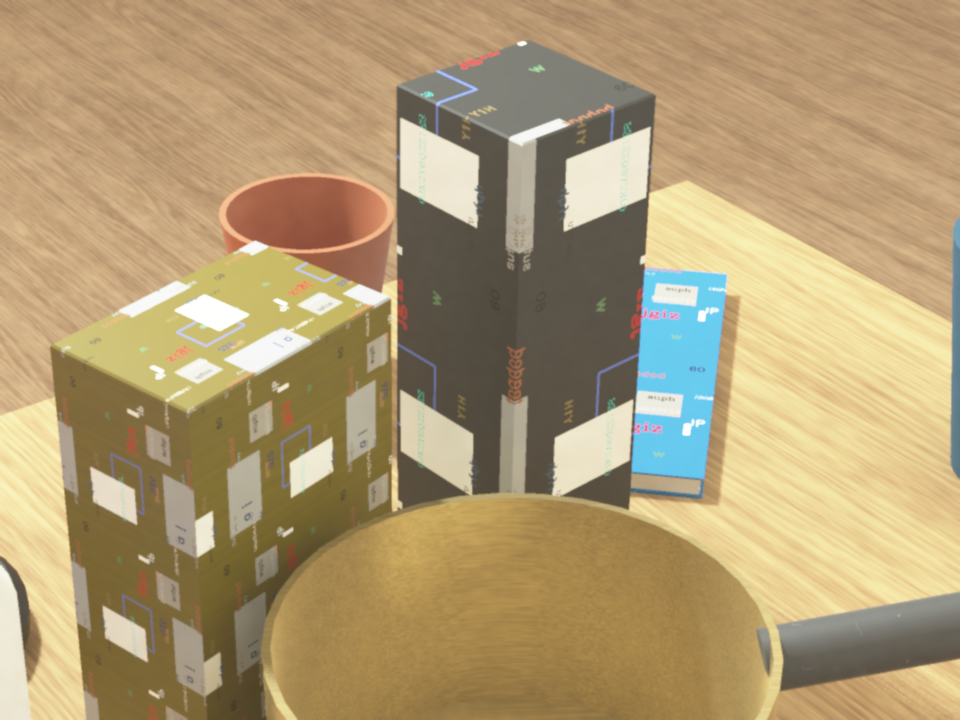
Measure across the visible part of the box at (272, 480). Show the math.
True size ~ 12.0 cm
Opposite edges: (63, 480), (391, 480)
Apparent size = 391 - 63 = 328 px
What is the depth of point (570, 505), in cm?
78.2
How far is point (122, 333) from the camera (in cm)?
73.6
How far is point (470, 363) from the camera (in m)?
0.82
